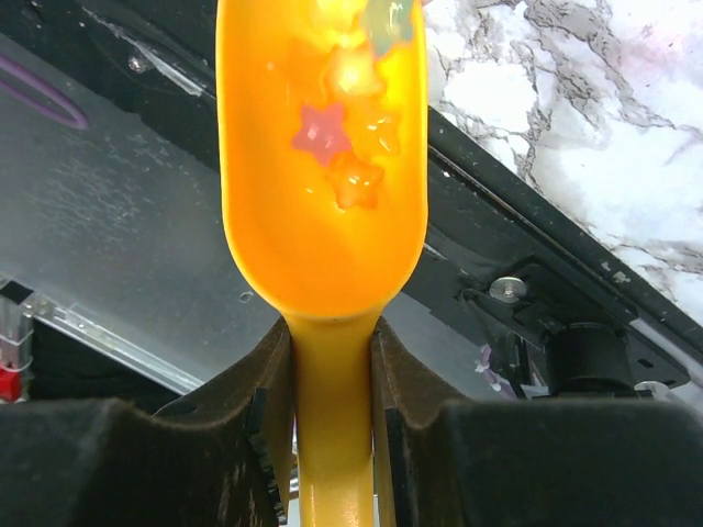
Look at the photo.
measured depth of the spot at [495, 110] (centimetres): 27.1
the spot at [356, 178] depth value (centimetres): 13.2
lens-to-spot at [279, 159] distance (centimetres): 13.1
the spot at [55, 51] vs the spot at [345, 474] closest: spot at [345, 474]
